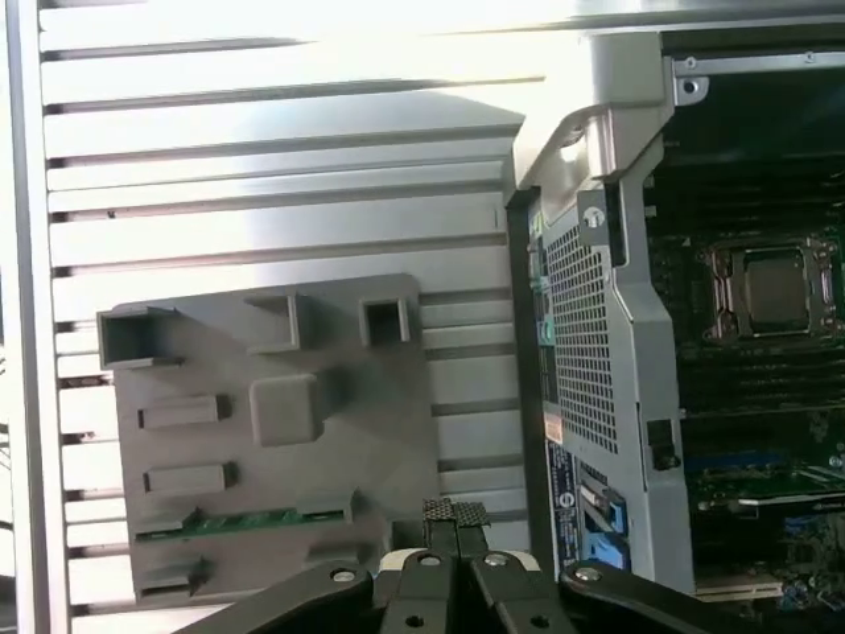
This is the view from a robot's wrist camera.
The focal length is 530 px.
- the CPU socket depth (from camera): 0.356 meters.
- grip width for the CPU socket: 0.084 meters.
